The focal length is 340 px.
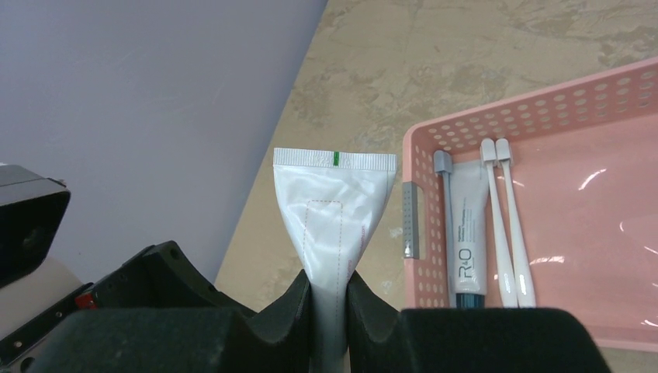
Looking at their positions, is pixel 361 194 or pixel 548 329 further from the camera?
pixel 361 194

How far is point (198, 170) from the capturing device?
58.7cm

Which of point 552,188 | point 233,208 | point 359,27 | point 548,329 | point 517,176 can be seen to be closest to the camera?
point 548,329

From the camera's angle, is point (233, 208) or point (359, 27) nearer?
point (359, 27)

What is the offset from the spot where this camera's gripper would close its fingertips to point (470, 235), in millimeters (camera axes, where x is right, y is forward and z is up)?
(145, 207, -11)

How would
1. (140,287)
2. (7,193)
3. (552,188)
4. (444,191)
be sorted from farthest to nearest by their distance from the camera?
1. (444,191)
2. (552,188)
3. (140,287)
4. (7,193)

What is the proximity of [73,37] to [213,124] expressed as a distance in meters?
0.22

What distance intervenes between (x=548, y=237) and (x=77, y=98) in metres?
0.59

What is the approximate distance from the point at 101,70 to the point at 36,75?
7.0 cm

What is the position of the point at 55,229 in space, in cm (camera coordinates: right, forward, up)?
(-12.5, 14.9, -1.7)

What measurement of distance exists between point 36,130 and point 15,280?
1.265 feet

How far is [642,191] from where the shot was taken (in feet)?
0.98

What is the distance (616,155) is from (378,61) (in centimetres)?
34.8

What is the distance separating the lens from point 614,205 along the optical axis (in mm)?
309

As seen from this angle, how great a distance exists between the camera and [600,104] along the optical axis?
303 mm

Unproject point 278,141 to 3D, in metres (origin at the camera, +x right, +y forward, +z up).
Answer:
(-0.106, 0.639, 0.094)

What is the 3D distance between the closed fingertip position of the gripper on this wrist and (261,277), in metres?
0.45

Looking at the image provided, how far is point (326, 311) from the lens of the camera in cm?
11.4

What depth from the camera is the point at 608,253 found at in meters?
0.30

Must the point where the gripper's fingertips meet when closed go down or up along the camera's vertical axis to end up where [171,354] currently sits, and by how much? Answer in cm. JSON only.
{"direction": "up", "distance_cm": 2.1}

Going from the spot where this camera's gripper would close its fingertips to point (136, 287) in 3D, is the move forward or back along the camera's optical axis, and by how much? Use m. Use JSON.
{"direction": "forward", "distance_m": 0.035}

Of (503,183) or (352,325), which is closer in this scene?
(352,325)

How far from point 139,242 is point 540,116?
22.97 inches

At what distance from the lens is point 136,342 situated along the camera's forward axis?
32 mm

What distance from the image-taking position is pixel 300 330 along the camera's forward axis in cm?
8.2

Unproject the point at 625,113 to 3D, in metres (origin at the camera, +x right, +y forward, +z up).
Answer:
(0.274, 0.314, 0.072)

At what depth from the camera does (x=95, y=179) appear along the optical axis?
0.48 meters
